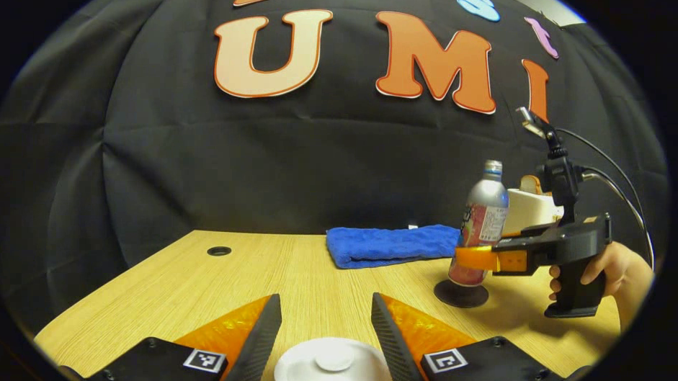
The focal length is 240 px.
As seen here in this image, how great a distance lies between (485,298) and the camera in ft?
0.904

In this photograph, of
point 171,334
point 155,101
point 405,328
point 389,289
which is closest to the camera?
point 405,328

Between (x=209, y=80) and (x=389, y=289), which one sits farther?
(x=209, y=80)

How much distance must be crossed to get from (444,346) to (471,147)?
1.967 ft

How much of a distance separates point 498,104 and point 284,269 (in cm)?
72.8

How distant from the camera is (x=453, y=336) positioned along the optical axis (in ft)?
0.260

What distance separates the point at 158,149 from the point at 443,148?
0.767 metres

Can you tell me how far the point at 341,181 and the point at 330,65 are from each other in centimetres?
34.0

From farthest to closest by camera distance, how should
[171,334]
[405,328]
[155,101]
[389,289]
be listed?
[155,101] > [389,289] > [171,334] > [405,328]

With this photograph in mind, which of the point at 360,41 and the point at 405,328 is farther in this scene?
the point at 360,41

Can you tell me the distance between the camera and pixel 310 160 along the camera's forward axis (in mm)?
567

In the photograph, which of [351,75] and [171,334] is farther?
[351,75]

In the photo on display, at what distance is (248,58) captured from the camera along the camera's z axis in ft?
1.581

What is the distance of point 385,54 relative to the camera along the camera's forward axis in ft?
1.589

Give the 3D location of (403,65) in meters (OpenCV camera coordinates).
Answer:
(0.166, -0.358, 0.485)

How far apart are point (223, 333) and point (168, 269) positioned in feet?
1.225

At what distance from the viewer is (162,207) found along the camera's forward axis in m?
0.519

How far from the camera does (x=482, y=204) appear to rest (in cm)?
26.4

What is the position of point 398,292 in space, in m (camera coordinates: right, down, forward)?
(0.097, 0.180, 0.322)

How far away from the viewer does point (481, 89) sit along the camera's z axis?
0.489 m

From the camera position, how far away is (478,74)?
47.8 centimetres

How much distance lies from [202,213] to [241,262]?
25.2 centimetres

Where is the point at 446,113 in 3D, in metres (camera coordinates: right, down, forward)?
(0.282, -0.231, 0.527)
